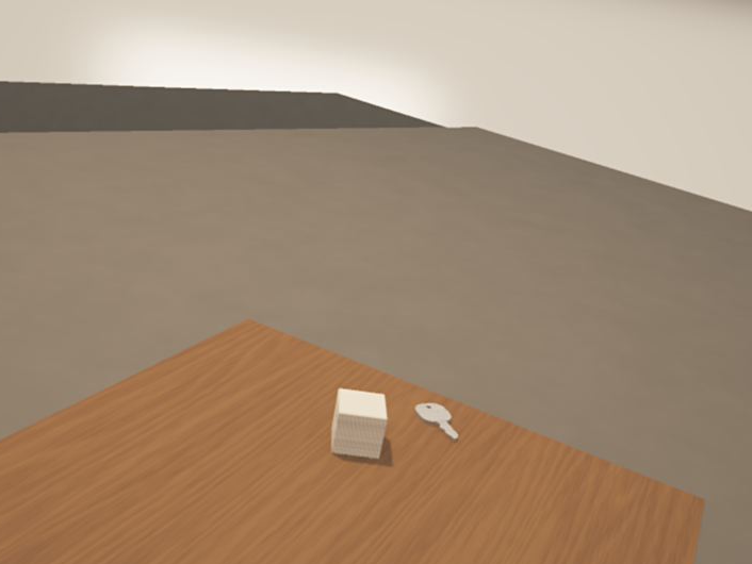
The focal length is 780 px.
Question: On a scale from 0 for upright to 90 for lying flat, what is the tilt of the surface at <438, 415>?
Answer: 89 degrees

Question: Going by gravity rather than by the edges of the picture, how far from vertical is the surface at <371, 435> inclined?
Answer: 0 degrees

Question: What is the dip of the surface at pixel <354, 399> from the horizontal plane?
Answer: 0 degrees

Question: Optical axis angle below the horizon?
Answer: 21 degrees

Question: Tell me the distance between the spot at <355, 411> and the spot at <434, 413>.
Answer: 3 inches

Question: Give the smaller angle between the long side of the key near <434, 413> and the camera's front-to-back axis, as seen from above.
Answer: 28 degrees

